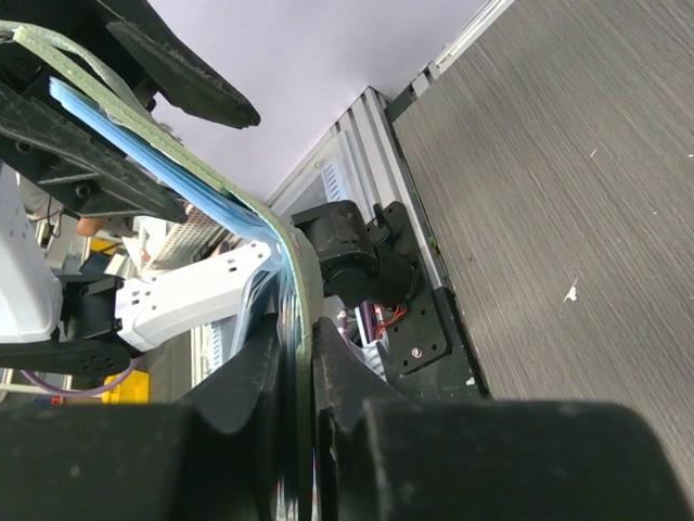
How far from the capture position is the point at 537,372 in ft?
1.317

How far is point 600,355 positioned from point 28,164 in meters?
0.389

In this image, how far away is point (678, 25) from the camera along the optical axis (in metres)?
0.390

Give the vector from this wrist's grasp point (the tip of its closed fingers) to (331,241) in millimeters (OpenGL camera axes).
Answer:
(1, 37, -282)

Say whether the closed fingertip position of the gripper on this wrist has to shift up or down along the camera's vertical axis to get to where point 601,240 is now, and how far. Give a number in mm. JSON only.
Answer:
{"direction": "up", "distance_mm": 36}

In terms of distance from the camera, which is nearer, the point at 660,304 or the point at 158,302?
the point at 660,304

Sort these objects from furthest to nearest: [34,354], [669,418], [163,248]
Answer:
[163,248]
[34,354]
[669,418]

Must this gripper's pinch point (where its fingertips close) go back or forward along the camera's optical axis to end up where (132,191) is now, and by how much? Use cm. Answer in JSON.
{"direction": "forward", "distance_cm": 3.2}

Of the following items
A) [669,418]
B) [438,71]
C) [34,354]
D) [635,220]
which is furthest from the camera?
[438,71]

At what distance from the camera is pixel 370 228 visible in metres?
0.581

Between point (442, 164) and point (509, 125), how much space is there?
82 mm

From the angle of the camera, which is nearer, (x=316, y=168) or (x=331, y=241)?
(x=331, y=241)

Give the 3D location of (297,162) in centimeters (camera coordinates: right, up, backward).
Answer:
(-8.4, 16.4, -78.4)

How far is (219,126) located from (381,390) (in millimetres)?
671

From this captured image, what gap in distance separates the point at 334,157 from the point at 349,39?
0.164 meters

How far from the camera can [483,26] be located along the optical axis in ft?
1.835

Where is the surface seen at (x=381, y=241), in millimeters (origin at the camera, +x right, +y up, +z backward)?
(39, 22, -559)

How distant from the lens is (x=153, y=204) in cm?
17.3

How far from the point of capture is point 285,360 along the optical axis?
10.3 centimetres

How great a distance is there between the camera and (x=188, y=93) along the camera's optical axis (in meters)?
0.181

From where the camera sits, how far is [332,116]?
0.722 metres

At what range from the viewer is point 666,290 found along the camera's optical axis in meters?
0.349

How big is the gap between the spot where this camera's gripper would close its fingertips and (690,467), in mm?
307

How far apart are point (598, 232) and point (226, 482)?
0.408 meters

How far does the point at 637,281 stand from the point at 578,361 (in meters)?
0.074

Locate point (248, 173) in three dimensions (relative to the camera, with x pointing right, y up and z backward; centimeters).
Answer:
(-16.6, 14.7, -78.0)

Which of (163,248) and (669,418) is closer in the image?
(669,418)
